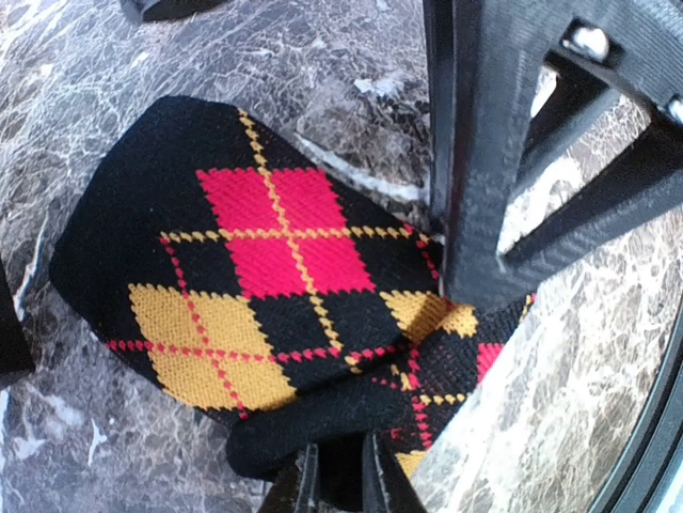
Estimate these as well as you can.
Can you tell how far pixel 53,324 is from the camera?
Maybe 4 inches.
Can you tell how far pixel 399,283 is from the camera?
Maybe 4 inches.
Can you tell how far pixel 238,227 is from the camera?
Maybe 4 inches.
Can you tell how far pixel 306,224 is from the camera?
Maybe 4 inches.
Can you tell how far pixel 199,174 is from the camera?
Maybe 4 inches.
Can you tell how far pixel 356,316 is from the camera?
Maybe 4 inches.
